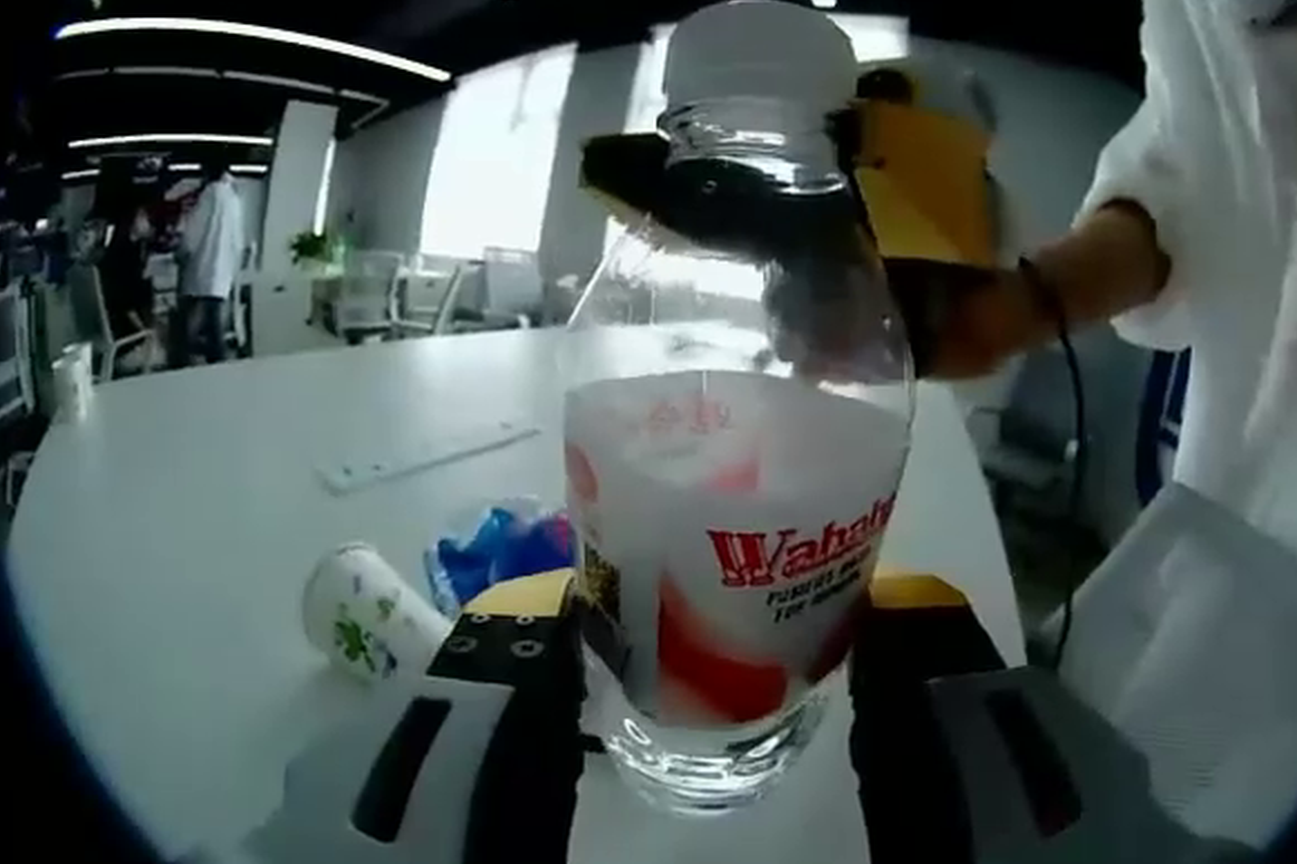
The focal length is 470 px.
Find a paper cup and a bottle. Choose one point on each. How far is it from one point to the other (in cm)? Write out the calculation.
Paper cup: at (367, 619), depth ~ 16.1 cm
Bottle: at (737, 371), depth ~ 6.8 cm
Difference in the image plane ~ 20.2 cm
Depth difference = 16.1 - 6.8 = 9.3 cm
Straight-line distance = sqrt(difference in the image plane**2 + depth difference**2) = sqrt(20.2**2 + 9.3**2) = 22.2 cm
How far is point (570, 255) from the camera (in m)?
3.09
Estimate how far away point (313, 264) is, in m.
2.36
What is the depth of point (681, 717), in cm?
7.8
